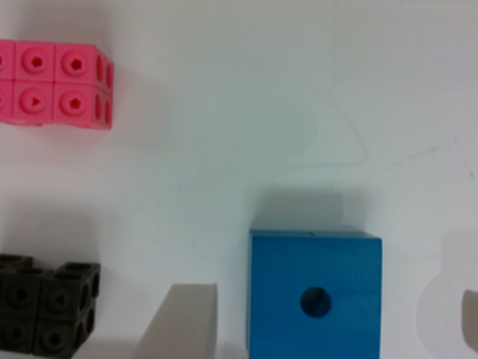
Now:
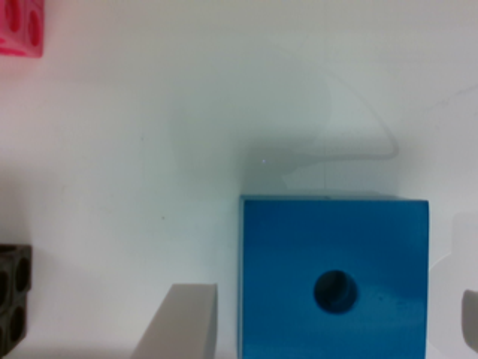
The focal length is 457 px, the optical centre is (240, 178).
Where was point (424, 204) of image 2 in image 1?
[379, 241]
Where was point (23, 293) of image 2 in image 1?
[94, 299]
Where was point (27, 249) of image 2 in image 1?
[97, 266]
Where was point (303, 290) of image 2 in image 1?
[293, 301]
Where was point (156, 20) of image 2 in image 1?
[191, 104]
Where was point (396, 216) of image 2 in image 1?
[359, 249]
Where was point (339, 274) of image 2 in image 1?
[320, 289]
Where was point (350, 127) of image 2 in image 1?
[330, 181]
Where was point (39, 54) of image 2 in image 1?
[109, 128]
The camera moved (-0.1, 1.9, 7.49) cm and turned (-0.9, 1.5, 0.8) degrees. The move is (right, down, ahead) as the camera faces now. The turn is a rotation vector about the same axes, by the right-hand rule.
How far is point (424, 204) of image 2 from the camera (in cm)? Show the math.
In image 1: (379, 241)
Lens distortion: small
With the camera's turn undone = (379, 241) rotated by (0.9, -1.5, -0.8) degrees = (367, 231)
Parallax in x = 367 - 424 = -57 px
Pixels from centre = 367 - 240 = 127 px
Depth = (focal length * move right - pixels from centre * move ahead) / parallax = (457 * (-0.1) - 127 * 7.49) / (-57) = (-45.7 - 951.23) / (-57) = -996.93 / (-57) = 17.5 cm
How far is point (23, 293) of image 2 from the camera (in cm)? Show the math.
In image 1: (94, 299)
Lens distortion: small
With the camera's turn undone = (94, 299) rotated by (0.9, -1.5, -0.8) degrees = (83, 294)
Parallax in x = 83 - 23 = 60 px
Pixels from centre = 83 - 240 = -157 px
Depth = (focal length * move right - pixels from centre * move ahead) / parallax = (457 * (-0.1) - (-157) * 7.49) / 60 = (-45.7 - (-1175.93)) / 60 = 1130.23 / 60 = 18.8 cm
